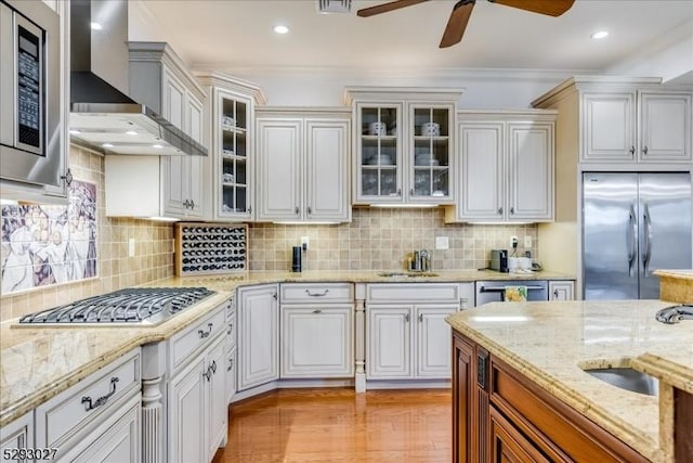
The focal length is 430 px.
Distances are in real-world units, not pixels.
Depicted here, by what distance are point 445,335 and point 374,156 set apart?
1.59 meters

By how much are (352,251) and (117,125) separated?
2.49 metres

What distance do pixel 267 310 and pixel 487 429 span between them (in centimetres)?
207

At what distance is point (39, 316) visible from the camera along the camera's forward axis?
66.7 inches

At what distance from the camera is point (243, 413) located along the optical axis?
3.01 meters

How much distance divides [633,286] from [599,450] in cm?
302

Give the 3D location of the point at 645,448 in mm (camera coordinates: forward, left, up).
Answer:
(757, -531, -384)

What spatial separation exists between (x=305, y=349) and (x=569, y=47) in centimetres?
330

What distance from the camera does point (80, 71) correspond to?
1.87 m

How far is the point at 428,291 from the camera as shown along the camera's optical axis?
3.38m

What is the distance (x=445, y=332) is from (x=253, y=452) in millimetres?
1672

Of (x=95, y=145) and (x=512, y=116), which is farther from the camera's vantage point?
(x=512, y=116)

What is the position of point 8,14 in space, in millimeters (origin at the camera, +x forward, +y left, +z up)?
(1162, 921, 589)

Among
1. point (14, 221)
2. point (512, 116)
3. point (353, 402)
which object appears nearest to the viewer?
point (14, 221)

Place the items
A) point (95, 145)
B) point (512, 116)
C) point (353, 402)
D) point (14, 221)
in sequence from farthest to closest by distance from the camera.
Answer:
point (512, 116) → point (353, 402) → point (95, 145) → point (14, 221)

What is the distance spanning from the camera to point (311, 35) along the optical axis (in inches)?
130

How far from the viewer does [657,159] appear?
346 cm

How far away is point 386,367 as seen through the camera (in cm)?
338

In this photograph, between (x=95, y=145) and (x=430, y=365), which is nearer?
(x=95, y=145)

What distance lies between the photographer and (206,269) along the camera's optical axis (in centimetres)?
352

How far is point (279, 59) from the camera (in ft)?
12.3

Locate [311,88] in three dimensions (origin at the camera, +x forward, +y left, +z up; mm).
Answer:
(3988, 329, 1335)

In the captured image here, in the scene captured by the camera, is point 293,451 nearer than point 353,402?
Yes
